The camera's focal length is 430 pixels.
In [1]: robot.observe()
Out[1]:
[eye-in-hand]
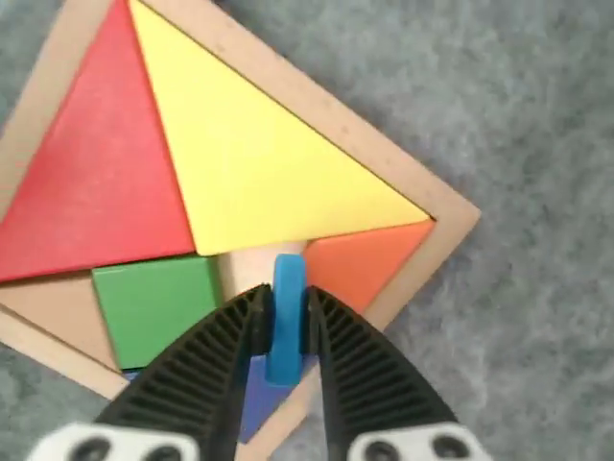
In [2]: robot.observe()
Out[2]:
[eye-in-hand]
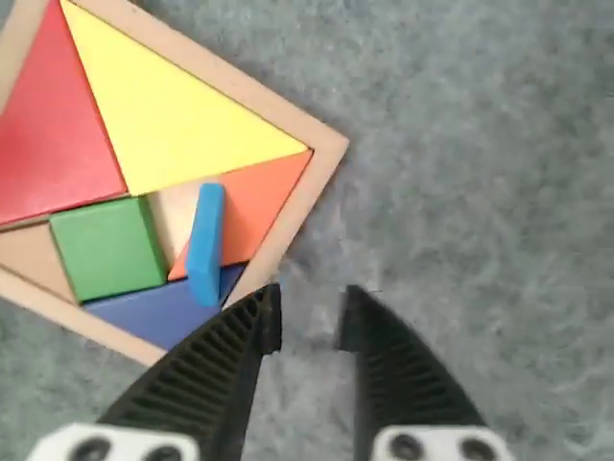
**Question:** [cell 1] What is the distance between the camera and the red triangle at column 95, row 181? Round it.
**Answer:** 12cm

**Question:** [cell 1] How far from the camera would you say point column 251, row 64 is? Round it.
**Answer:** 11cm

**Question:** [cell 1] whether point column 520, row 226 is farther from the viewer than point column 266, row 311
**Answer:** Yes

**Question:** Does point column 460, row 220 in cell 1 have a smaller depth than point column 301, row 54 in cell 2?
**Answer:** Yes

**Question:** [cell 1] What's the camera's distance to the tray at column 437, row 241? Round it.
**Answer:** 13cm

